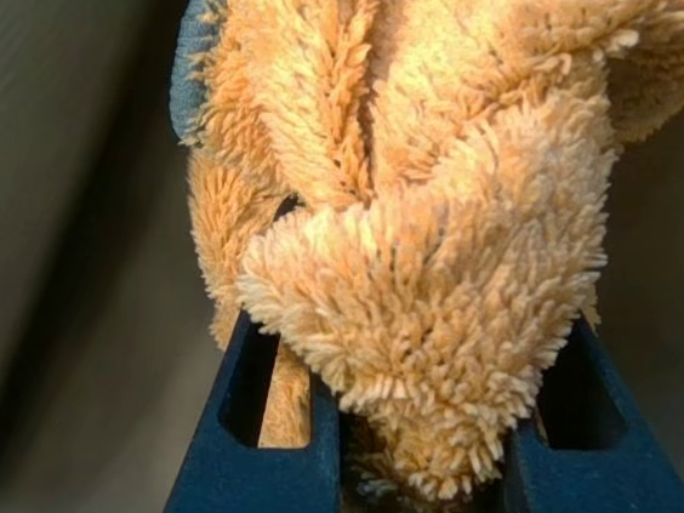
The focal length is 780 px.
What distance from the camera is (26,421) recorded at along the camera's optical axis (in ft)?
0.99

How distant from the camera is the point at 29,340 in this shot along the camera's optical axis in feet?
0.98

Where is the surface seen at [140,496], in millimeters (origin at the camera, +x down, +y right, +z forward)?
(78, -66, 255)

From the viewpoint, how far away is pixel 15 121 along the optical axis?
0.665 ft

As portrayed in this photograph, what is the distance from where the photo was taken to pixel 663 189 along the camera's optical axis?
149 mm

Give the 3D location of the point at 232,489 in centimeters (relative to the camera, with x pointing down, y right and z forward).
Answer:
(2.3, -1.1, 7.9)

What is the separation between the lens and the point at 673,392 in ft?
0.49

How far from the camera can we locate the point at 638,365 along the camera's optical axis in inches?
6.10

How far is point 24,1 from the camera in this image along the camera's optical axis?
0.603 feet

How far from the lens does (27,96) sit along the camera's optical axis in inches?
7.89

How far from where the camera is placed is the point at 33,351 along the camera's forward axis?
299 millimetres
